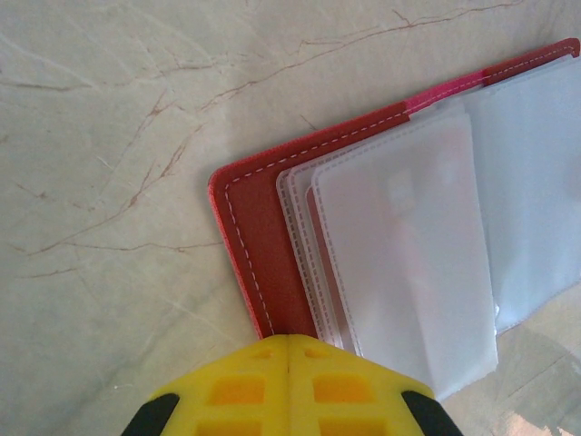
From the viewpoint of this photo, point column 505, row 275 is 128 mm away.
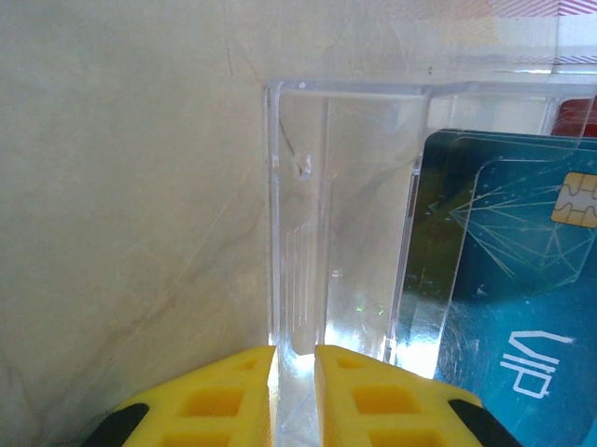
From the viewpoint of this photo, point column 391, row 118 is 92 mm away.
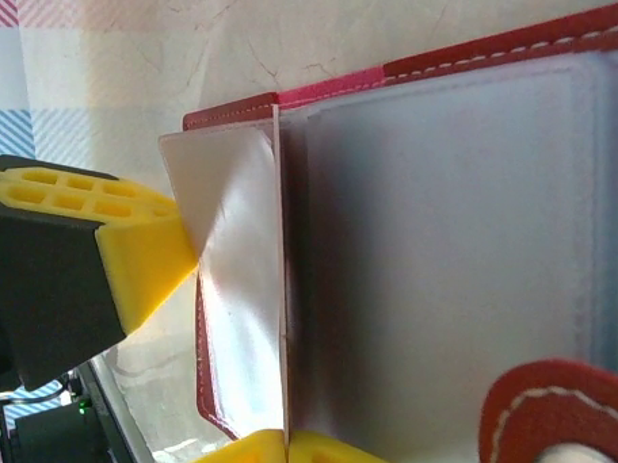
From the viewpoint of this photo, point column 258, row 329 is 126 mm away.
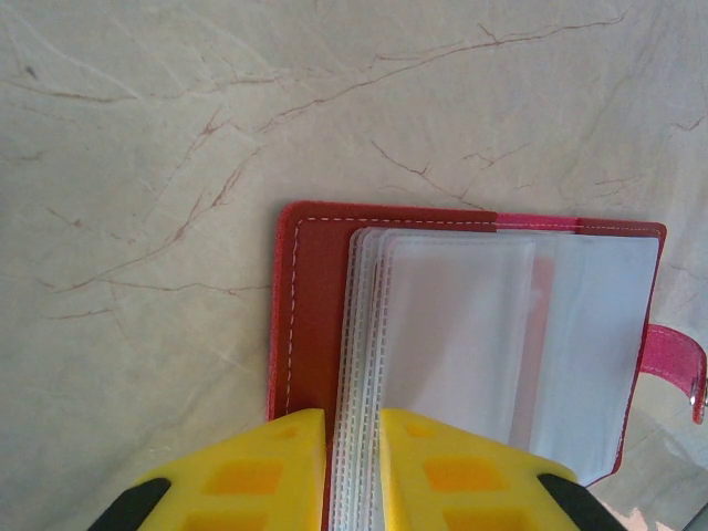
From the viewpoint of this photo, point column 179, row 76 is 71 mm away.
